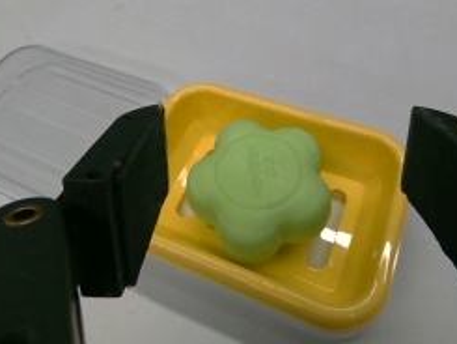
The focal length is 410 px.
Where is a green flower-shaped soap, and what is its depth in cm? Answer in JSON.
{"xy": [258, 191], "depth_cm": 17.2}
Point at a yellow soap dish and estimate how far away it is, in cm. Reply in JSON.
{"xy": [377, 167], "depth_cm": 20.2}
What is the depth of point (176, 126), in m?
0.221
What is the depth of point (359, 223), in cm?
19.8
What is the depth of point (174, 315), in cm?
18.8
